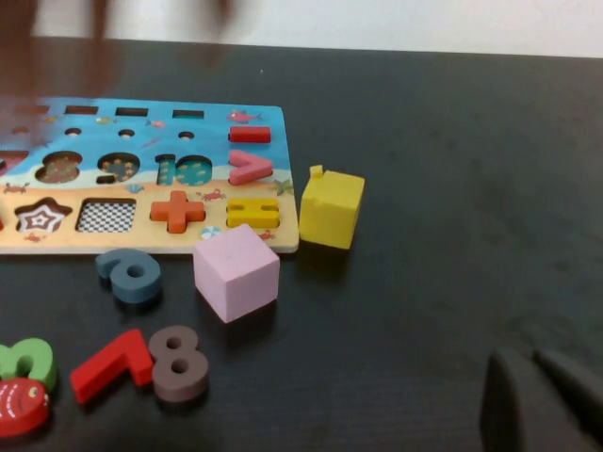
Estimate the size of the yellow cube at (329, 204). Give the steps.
Real size ≈ 4.3 cm
Opposite edges: (321, 244), (337, 172)
Size in pixels = √((337 - 321)² + (244 - 172)²) = 74 px
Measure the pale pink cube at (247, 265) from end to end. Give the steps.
Real size ≈ 4.5 cm
Opposite edges: (197, 289), (275, 253)
Size in pixels = √((275 - 197)² + (289 - 253)²) = 86 px
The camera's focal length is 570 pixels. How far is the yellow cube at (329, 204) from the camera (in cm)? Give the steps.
Distance = focal length × real size / size in pixels = 570 × 4.3 / 74 = 33.1 cm
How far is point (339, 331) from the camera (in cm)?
28.0
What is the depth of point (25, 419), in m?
0.221
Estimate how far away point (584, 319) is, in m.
0.305
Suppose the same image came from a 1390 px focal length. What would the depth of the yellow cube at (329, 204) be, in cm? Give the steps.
Distance = focal length × real size / size in pixels = 1390 × 4.3 / 74 = 80.8 cm
